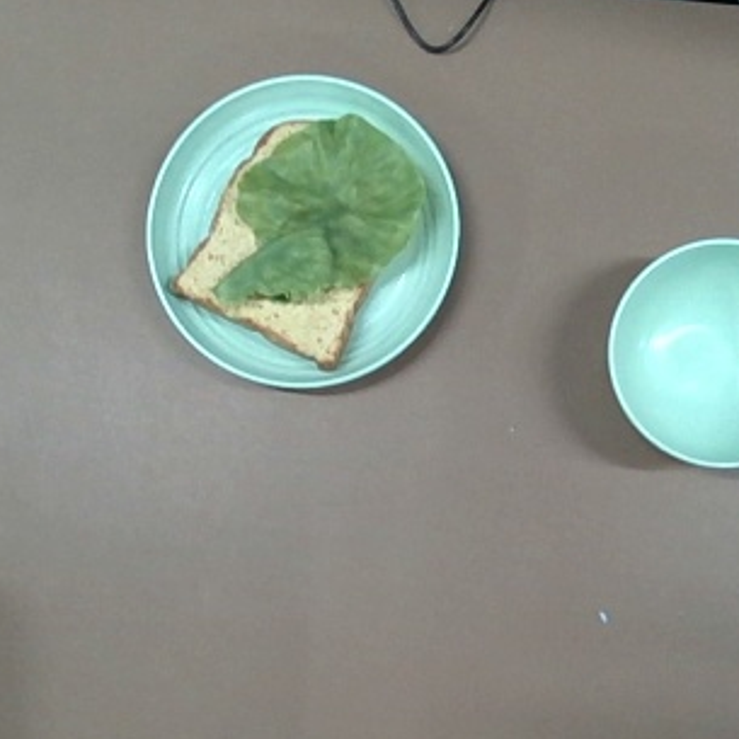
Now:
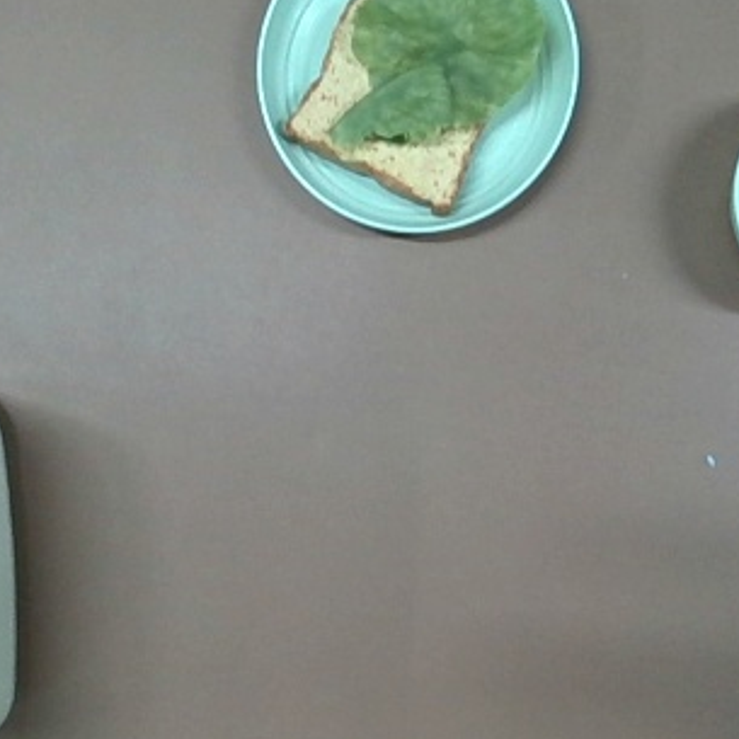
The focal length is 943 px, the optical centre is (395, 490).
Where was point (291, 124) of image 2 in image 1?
[178, 282]
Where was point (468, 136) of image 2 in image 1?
[352, 295]
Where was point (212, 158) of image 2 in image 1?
[105, 312]
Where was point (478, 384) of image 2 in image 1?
[365, 536]
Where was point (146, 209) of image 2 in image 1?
[39, 361]
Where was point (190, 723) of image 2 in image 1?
out of view
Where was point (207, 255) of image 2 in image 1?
[97, 406]
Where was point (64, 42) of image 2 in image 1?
out of view
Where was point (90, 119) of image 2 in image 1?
out of view
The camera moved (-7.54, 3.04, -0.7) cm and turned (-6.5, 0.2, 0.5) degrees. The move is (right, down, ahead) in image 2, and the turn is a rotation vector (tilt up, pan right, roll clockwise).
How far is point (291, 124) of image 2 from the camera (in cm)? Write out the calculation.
In image 1: (178, 282)
Lens distortion: small
Without the rotation = (178, 282) rotated by (6.5, -0.2, -0.5) degrees = (165, 168)
Shift in x = 165 - 291 = -126 px
Pixels from centre = 165 - 395 = -230 px
Depth = (focal length * move right - pixels from centre * move ahead) / shift = (943 * (-7.54) - (-230) * (-0.7)) / (-126) = (-7110.22 - 161) / (-126) = -7271.22 / (-126) = 57.7 cm
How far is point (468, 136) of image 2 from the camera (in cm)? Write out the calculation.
In image 1: (352, 295)
Lens distortion: small
Without the rotation = (352, 295) rotated by (6.5, -0.2, -0.5) degrees = (345, 181)
Shift in x = 345 - 468 = -123 px
Pixels from centre = 345 - 395 = -50 px
Depth = (focal length * move right - pixels from centre * move ahead) / shift = (943 * (-7.54) - (-50) * (-0.7)) / (-123) = (-7110.22 - 35) / (-123) = -7145.22 / (-123) = 58.1 cm
